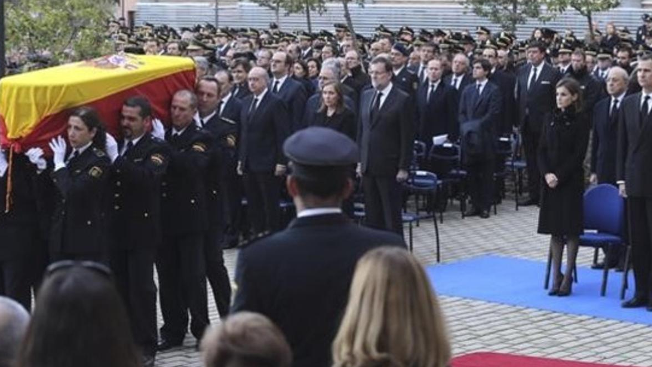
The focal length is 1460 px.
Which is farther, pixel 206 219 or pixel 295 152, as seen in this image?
pixel 206 219

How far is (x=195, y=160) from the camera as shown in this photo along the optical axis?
10.1 meters

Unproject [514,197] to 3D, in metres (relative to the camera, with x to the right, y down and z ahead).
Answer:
(2.50, 0.18, 19.25)

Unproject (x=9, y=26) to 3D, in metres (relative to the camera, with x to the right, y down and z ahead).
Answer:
(-3.49, -1.72, 16.04)

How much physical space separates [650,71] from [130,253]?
481cm

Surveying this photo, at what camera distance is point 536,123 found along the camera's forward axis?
58.6 feet

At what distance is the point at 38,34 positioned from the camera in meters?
16.1

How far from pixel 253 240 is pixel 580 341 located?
587 cm

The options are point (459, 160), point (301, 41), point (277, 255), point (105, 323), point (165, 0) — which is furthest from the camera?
point (165, 0)

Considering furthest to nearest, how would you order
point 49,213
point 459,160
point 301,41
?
point 301,41 → point 459,160 → point 49,213

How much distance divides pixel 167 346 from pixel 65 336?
6420 millimetres

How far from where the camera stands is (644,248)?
12.1m

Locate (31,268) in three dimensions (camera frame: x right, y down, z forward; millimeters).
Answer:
(-1918, 556, 9479)

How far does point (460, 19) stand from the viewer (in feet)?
144

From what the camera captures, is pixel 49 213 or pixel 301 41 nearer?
pixel 49 213

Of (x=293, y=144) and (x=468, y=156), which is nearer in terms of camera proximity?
(x=293, y=144)

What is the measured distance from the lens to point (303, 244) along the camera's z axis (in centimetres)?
522

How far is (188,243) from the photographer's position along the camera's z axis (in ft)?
33.4

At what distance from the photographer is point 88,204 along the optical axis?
9.19m

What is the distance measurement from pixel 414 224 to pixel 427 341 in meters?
12.7

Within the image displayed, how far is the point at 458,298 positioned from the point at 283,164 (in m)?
2.78

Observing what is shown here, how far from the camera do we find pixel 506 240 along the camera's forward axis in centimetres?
1600

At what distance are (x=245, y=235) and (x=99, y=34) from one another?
9.98 feet
